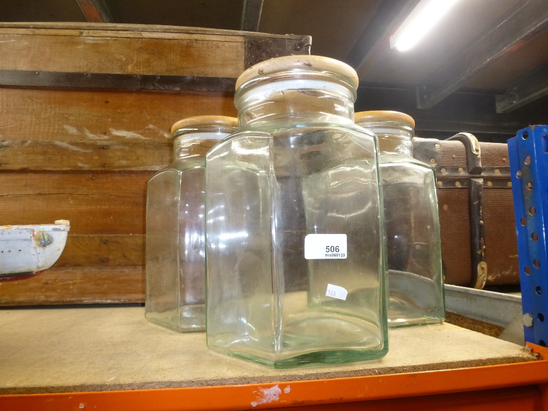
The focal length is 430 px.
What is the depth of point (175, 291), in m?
0.501
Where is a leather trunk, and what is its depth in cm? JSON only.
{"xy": [473, 209], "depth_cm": 68.9}
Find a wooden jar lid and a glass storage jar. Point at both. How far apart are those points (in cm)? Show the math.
Wooden jar lid: pixel (296, 65), depth ≈ 40.6 cm
Glass storage jar: pixel (295, 222), depth ≈ 38.2 cm
Gap across the image ≈ 14.8 cm
Depth gap = 40.6 − 38.2 = 2.4 cm
Total distance = √(gap across the image² + depth gap²) = √(14.8² + 2.4²) = 15.0 cm
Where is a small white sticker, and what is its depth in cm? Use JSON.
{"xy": [325, 246], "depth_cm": 37.8}
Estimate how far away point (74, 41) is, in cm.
66.8
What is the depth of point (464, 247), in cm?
67.6
